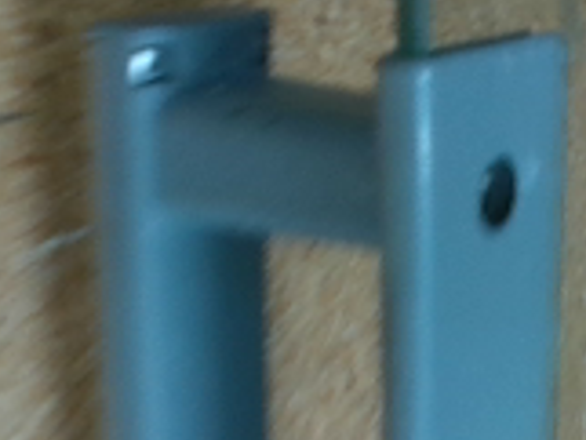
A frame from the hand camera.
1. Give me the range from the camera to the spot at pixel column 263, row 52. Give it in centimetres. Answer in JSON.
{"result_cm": 12.9}
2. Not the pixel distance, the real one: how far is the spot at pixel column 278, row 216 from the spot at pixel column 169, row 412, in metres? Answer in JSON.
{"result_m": 0.034}
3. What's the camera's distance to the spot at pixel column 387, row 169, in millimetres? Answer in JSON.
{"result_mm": 96}
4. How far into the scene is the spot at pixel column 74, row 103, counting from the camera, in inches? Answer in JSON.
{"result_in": 5.7}
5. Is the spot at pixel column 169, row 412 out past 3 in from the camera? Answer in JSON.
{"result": true}
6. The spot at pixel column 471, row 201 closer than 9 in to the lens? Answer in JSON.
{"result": true}
